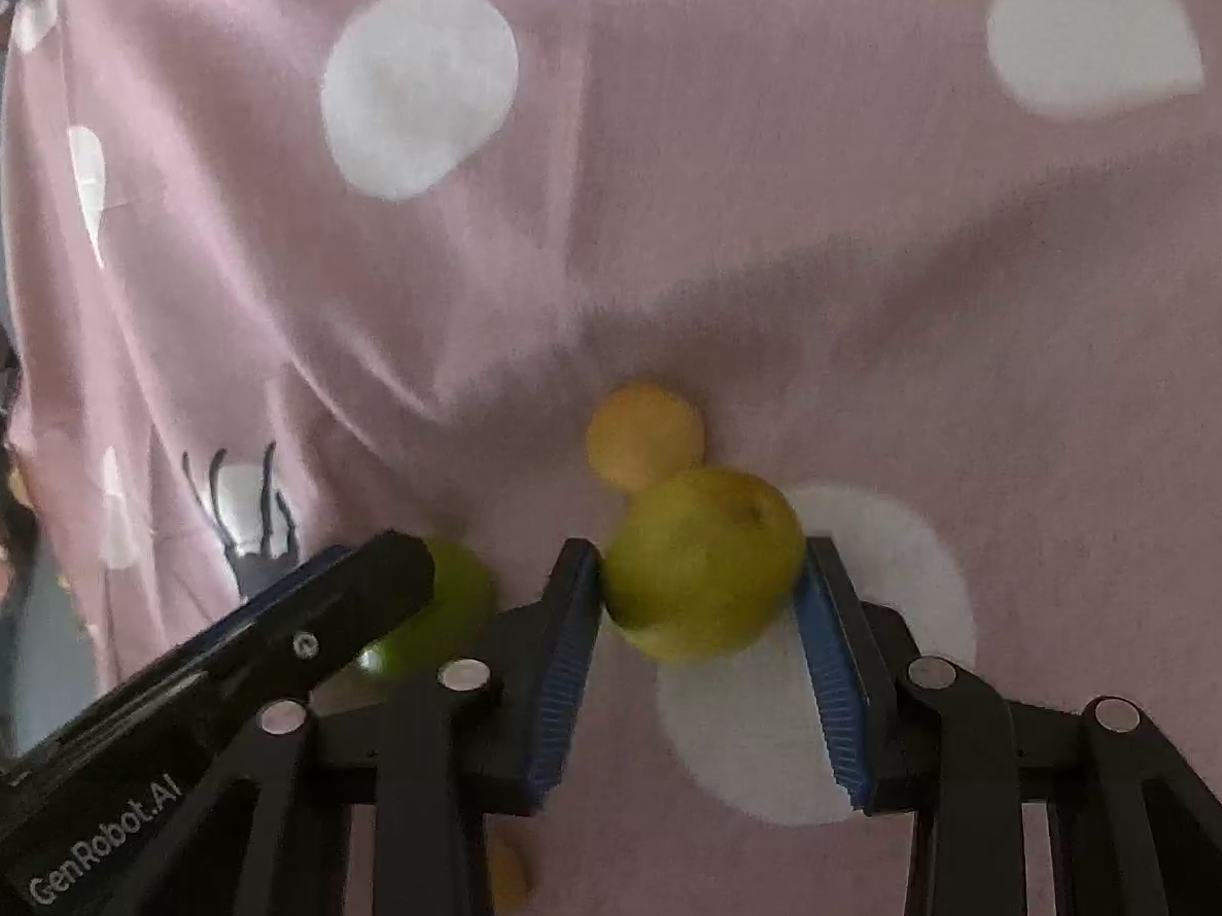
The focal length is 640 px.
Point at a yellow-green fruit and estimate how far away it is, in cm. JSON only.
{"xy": [704, 561], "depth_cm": 10.1}
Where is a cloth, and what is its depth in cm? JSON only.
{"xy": [1024, 97], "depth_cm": 11.7}
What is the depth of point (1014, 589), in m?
0.11
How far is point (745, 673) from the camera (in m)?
0.12
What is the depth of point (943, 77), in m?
0.15
